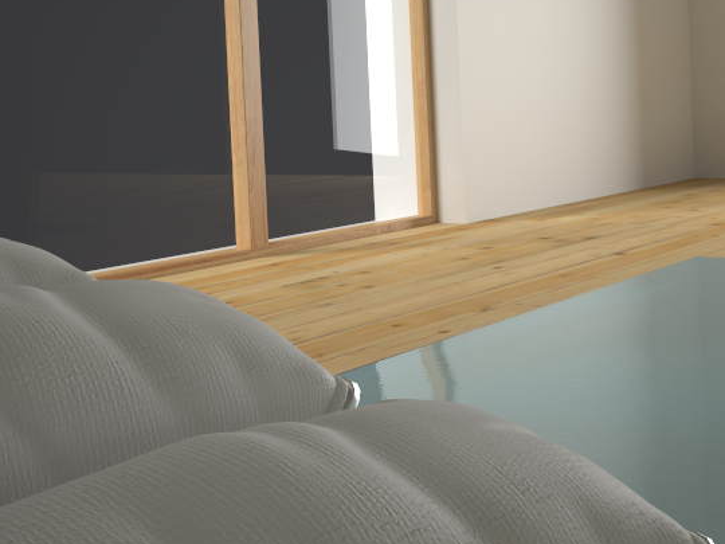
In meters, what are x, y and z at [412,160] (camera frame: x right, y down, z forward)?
(0.19, -0.41, 4.41)

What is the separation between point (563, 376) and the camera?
205 centimetres

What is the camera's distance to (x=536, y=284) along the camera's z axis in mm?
3009

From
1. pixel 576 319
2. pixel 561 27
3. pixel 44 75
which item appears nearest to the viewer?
pixel 576 319

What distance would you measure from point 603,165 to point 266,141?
2.03 meters

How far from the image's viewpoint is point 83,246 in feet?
10.7

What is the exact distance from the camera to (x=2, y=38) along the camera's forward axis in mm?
2998

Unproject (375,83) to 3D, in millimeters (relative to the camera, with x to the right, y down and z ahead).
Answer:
(46, -670, 4209)

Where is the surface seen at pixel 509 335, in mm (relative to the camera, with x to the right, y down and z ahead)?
(294, 124, 2405)

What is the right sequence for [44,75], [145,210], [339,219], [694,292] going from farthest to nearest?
[339,219] > [145,210] > [44,75] > [694,292]

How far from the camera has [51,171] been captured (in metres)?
3.15

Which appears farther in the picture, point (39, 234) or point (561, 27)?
point (561, 27)

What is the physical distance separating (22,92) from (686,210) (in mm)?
2611

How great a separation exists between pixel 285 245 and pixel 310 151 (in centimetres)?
34

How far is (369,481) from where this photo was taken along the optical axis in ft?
1.04

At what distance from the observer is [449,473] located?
337 mm

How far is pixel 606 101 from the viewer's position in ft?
17.3

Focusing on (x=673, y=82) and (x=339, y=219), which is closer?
(x=339, y=219)

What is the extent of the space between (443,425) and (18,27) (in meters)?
2.90

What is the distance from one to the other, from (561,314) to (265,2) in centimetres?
167

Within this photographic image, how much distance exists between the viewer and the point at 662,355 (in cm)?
217

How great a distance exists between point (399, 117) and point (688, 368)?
7.95 feet

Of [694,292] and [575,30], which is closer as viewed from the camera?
[694,292]
